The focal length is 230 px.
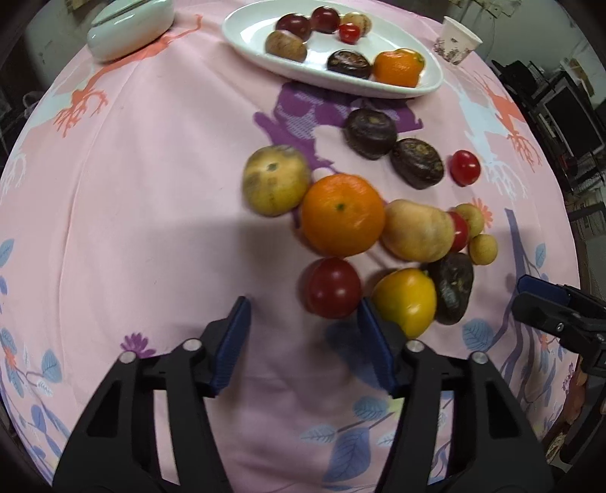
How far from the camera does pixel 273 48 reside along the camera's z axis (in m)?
0.144

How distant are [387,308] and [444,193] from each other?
12.2cm

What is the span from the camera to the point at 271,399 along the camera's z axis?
0.360 ft

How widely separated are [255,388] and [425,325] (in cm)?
10.0

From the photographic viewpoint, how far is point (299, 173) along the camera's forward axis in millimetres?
119

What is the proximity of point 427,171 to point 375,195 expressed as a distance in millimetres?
64

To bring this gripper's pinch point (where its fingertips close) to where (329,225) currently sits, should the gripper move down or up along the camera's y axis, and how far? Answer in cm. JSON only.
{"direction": "up", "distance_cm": 4.2}

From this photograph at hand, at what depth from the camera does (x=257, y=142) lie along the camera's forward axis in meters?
0.145

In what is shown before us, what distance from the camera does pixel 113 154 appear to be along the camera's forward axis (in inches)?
5.10

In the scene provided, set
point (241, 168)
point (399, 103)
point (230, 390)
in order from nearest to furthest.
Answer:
point (230, 390) < point (241, 168) < point (399, 103)

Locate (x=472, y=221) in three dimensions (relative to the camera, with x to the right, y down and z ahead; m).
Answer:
(0.129, -0.015, 0.142)

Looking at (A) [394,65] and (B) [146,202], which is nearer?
(B) [146,202]

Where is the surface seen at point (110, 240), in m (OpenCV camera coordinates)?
(-0.128, 0.000, 0.116)

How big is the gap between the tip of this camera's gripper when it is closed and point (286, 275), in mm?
18

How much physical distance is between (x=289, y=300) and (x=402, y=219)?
0.076 meters

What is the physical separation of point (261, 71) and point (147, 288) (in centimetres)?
19.8

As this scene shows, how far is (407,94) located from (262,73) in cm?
13.0

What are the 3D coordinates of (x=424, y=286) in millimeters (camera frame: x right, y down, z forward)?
(62, 23, 106)

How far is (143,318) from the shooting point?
0.109 m

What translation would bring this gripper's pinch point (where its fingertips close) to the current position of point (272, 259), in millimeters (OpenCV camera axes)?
(-17, -24, 1)

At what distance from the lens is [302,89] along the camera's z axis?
0.553ft

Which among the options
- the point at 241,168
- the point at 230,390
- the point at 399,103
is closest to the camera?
the point at 230,390

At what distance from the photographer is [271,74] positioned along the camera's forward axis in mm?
169

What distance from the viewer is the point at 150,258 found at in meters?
0.119

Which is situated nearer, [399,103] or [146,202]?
[146,202]

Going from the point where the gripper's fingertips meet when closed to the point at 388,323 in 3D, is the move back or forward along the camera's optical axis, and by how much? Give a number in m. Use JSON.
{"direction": "back", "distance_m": 0.040}

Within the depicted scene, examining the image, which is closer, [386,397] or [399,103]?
[386,397]
